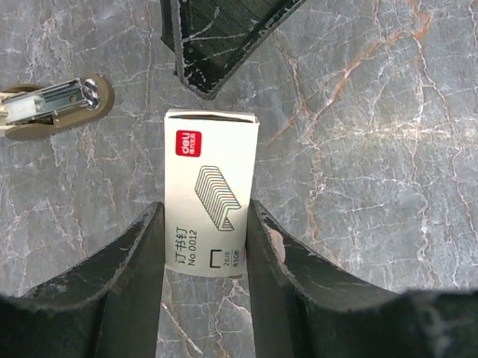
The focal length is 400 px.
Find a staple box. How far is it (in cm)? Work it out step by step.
Position in the image: (211, 136)
Opposite edges: (204, 276), (212, 112)
Size in pixels = sqrt((212 - 204)^2 + (276 - 112)^2) = 164 px
Real size: about 5.6 cm
Distance from the camera = focal length * real size / size in pixels = 400 * 5.6 / 164 = 13.7 cm
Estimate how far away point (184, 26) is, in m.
0.117
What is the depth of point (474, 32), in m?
0.204
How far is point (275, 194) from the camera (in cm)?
21.8
